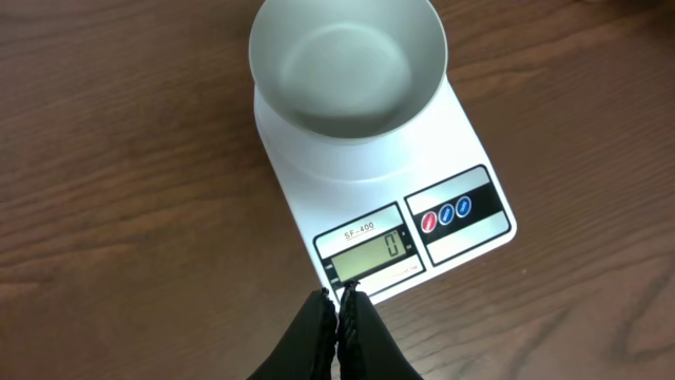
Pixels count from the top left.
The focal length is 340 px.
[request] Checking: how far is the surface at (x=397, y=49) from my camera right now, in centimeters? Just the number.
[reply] 24.8
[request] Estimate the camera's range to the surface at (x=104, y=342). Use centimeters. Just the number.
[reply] 24.9
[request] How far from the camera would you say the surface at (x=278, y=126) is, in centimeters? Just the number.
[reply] 24.4
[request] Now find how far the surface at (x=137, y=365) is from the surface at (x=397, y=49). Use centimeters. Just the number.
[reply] 29.8
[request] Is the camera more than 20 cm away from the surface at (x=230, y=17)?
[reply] Yep.
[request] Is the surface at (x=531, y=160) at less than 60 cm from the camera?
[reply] Yep.
